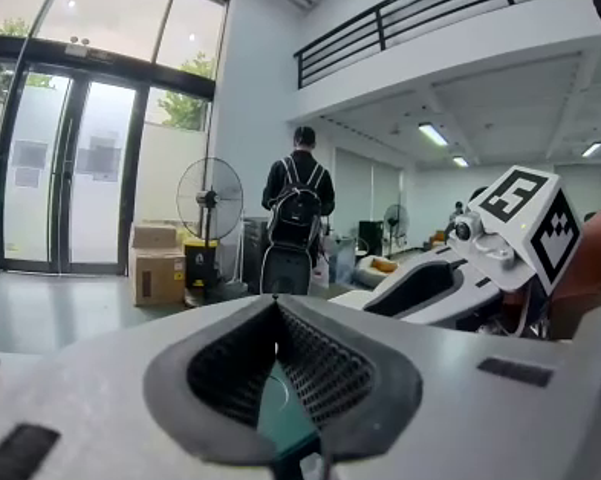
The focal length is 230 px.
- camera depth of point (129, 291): 2.19 metres
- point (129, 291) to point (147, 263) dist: 0.60 metres
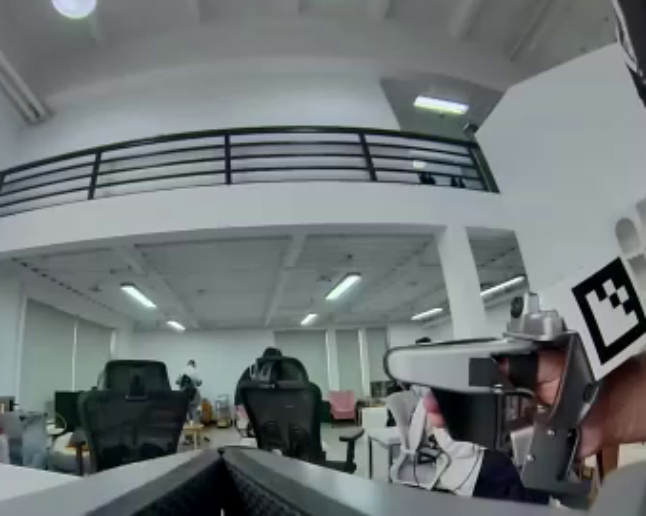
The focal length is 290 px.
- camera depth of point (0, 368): 2.01 metres
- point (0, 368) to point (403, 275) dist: 6.61 metres
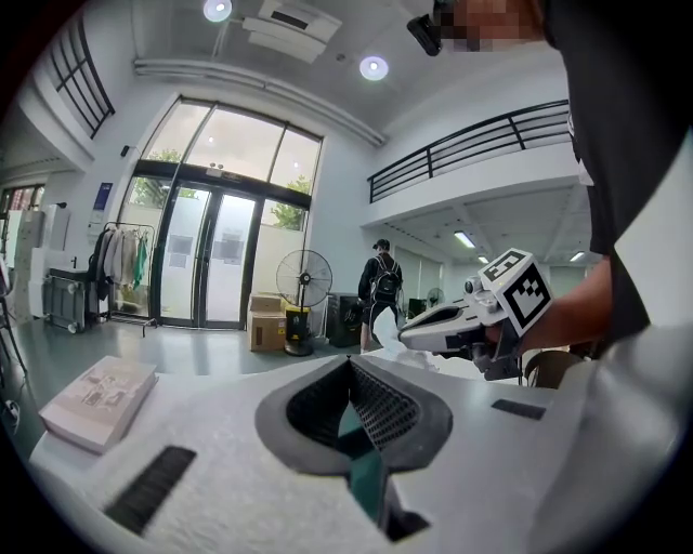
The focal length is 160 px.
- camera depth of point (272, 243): 2.95 metres
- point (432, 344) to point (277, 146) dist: 4.24 metres
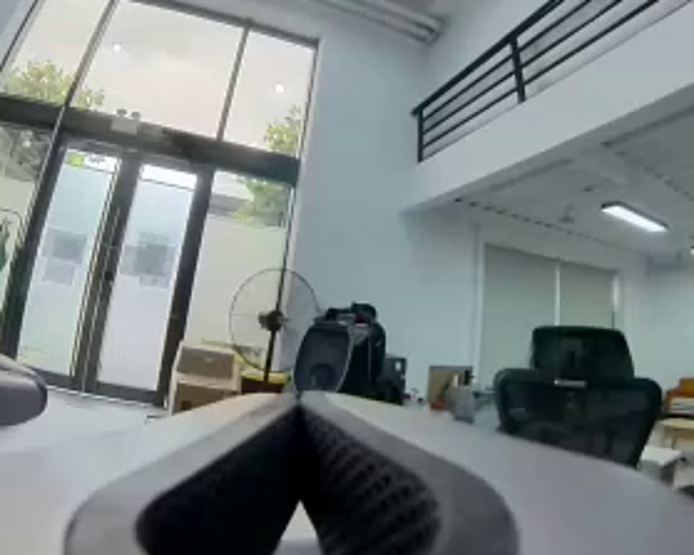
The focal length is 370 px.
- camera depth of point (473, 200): 4.56 metres
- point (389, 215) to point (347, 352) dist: 2.50 metres
